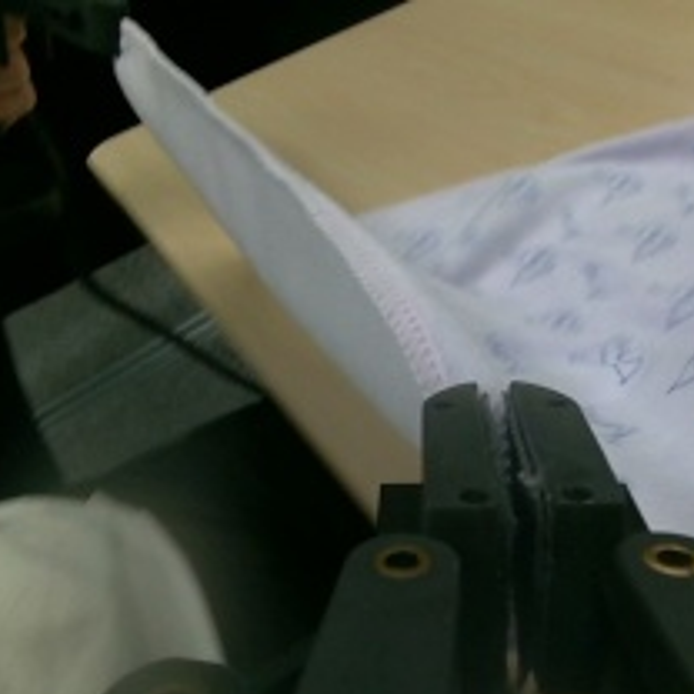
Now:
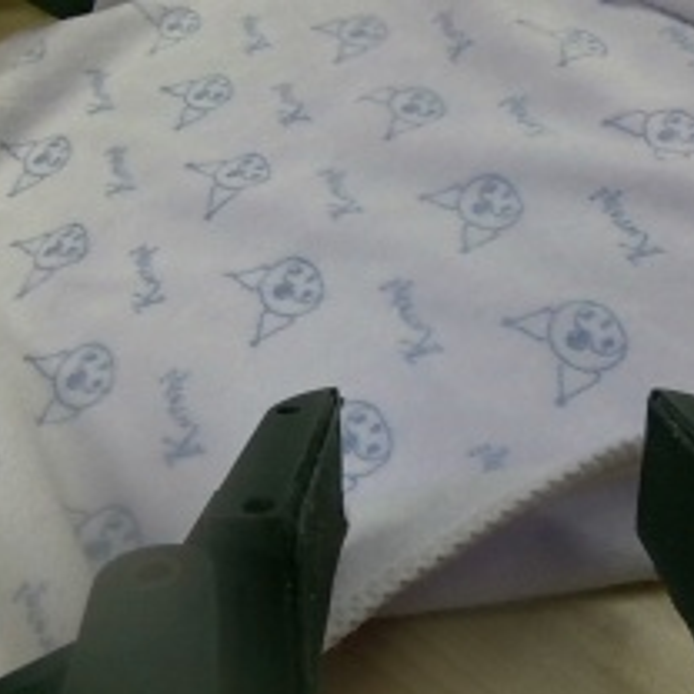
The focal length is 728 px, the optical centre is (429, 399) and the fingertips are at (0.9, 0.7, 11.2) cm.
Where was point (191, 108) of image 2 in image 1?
[645, 246]
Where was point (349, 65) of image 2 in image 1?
out of view
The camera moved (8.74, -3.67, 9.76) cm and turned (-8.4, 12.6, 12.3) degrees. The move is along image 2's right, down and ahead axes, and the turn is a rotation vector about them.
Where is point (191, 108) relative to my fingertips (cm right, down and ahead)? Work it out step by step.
Match in image 1: (645, 246)
Lens distortion: small
With the camera's turn undone = (645, 246) rotated by (8.4, -12.6, -12.3) degrees = (437, 112)
Disparity in x = 437 - 191 = 246 px
Pixels from centre = 437 - 429 = 8 px
Depth = (focal length · move right - pixels from centre · move ahead) / disparity = (728 · 8.74 - 8 · 9.76) / 246 = (6362.72 - 78.08) / 246 = 6284.64 / 246 = 25.5 cm
Right of the camera = (x - centre x) · depth / focal length = (191 - 429) · 25.5 / 728 = -8.3 cm
Down from the camera = (y - centre y) · depth / focal length = (108 - 399) · 25.5 / 728 = -10.2 cm
From the fingertips = (right, down, depth) - fingertips = (-8.3, -10.2, 25.5) - (0.9, 0.7, 11.2) = (-9.2, -10.9, 14.3) cm
Between the fingers? no
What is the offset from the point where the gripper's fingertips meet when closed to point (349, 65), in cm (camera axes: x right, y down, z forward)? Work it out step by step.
Match in image 1: out of view, so can't triangulate
Depth ≈ 24.8 cm
Right of the camera = (x - centre x) · depth / focal length = (349 - 429) · 24.8 / 728 = -2.7 cm
Down from the camera = (y - centre y) · depth / focal length = (65 - 399) · 24.8 / 728 = -11.4 cm
From the fingertips = (right, down, depth) - fingertips = (-2.7, -11.4, 24.8) - (0.9, 0.7, 11.2) = (-3.6, -12.1, 13.6) cm
Between the fingers? no
